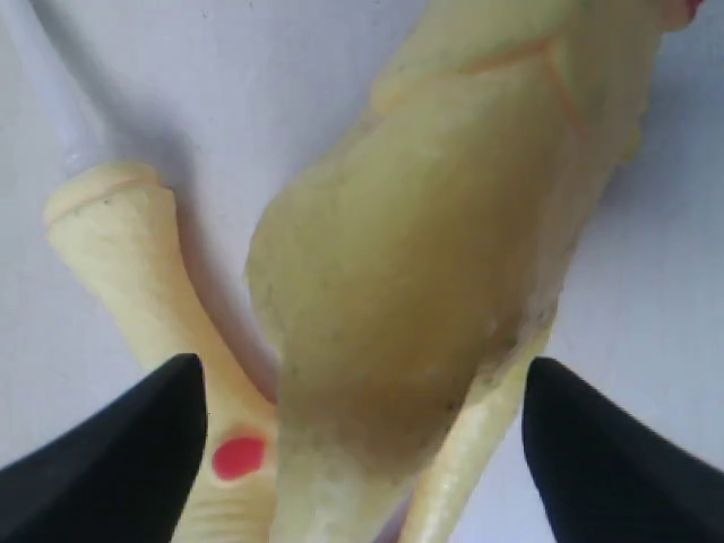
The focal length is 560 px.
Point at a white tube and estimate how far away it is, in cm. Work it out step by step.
Position in the image: (46, 72)
Edge pixels: (34, 89), (68, 75)
Size in the image = √((68 - 34)² + (89 - 75)²) = 37 px
Physical size ≈ 1.4 cm
Depth = focal length · physical size / size in the image = 560 · 1.4 / 37 = 21.2 cm
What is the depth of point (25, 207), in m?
0.23
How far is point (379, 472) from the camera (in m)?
0.10
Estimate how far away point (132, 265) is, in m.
0.18
